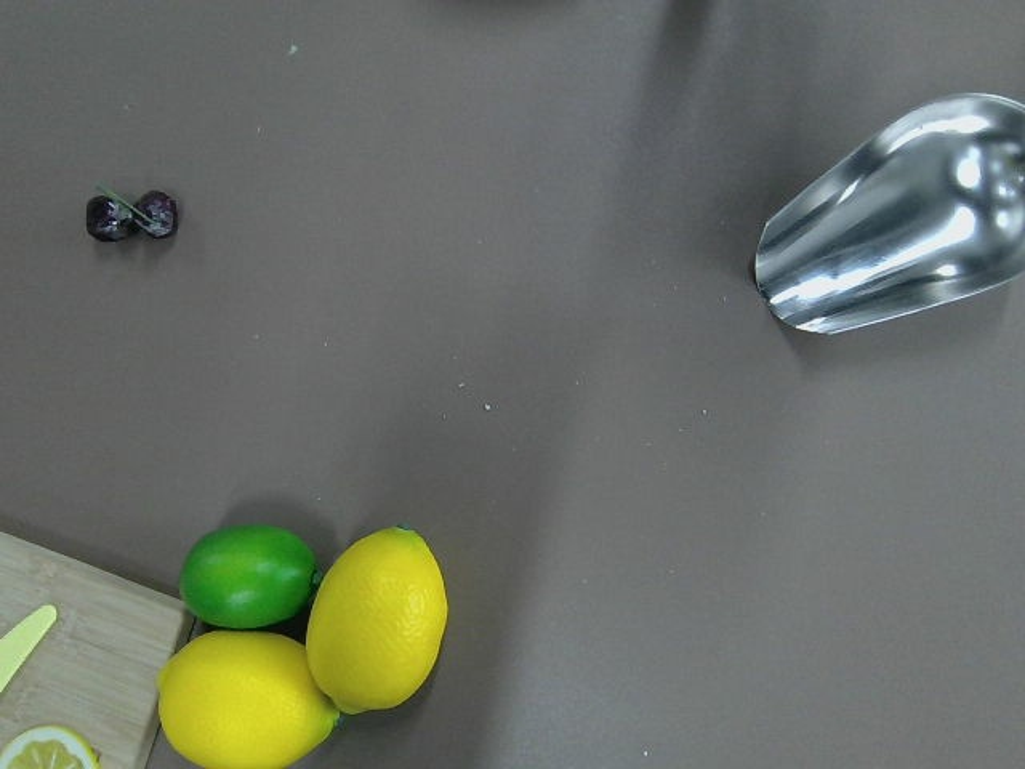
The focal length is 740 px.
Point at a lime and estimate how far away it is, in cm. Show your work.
Location: (247, 575)
Edges: (180, 577), (317, 577)
Apparent span = 317 - 180 = 137 px
Actual span ≈ 6.8 cm
Distance = focal length × actual span / apparent span = 740 × 6.8 / 137 = 36.7 cm
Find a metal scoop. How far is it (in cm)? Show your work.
Location: (913, 225)
Edges: (873, 137), (923, 307)
Apparent span = √((923 - 873)² + (307 - 137)²) = 177 px
Actual span ≈ 9.2 cm
Distance = focal length × actual span / apparent span = 740 × 9.2 / 177 = 38.5 cm
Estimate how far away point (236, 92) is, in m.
0.45
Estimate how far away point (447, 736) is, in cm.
39.8
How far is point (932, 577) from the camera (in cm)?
38.3
